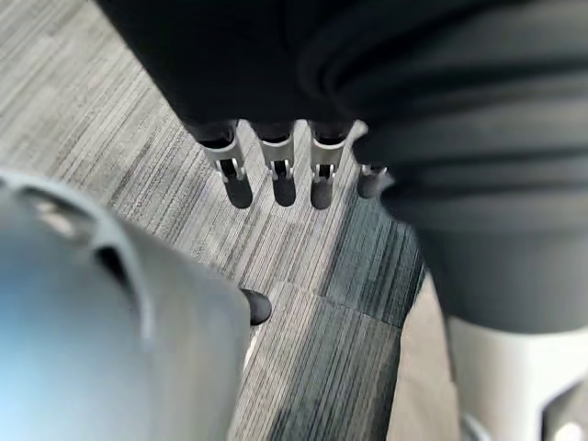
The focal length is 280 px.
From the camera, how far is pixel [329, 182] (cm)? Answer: 16.9 cm.
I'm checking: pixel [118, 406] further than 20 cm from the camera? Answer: Nope.
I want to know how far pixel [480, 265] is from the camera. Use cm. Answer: 5.8 cm.
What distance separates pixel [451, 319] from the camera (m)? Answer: 0.070 m.
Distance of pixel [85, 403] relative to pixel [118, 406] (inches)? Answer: 0.4 in.
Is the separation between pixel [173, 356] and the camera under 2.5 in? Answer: Nope.
